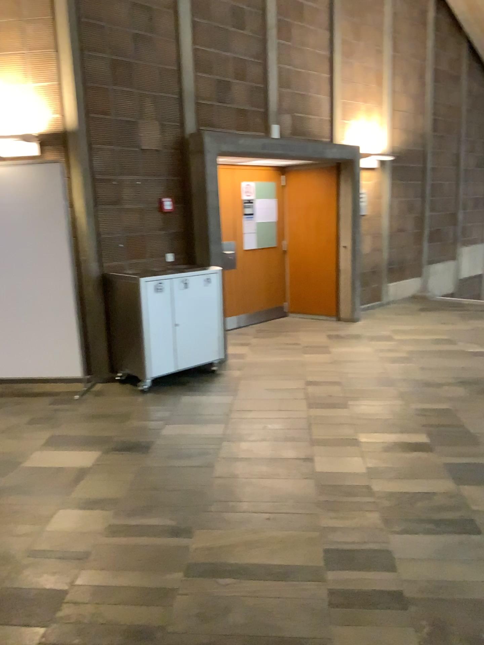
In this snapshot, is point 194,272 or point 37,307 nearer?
point 37,307

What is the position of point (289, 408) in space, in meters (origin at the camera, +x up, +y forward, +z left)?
(-0.68, 4.17, -0.36)

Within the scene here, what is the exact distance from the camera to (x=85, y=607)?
2.13 meters

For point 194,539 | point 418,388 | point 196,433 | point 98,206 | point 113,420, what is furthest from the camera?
point 98,206

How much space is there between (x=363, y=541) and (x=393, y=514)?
0.29 metres

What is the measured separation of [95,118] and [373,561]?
13.9ft

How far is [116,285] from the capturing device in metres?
4.72

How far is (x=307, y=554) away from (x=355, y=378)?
260 centimetres

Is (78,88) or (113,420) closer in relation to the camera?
(113,420)

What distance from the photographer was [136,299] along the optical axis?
4.59 m

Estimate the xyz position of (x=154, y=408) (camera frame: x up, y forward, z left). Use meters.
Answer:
(-0.69, 4.26, 0.71)

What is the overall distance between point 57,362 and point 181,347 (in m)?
1.09

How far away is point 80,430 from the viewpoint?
3836mm

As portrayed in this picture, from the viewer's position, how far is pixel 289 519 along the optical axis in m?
2.67

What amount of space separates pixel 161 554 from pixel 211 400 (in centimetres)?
200

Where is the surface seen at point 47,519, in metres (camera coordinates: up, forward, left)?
(-1.01, 2.73, 0.99)

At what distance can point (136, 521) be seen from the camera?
270cm

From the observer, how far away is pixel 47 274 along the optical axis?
4.53 metres

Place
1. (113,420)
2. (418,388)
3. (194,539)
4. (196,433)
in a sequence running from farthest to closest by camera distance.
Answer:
(418,388)
(113,420)
(196,433)
(194,539)

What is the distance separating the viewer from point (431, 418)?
152 inches

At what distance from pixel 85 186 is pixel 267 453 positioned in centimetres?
278

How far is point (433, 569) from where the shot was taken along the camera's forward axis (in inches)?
89.2

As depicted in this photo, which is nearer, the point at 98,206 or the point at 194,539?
the point at 194,539
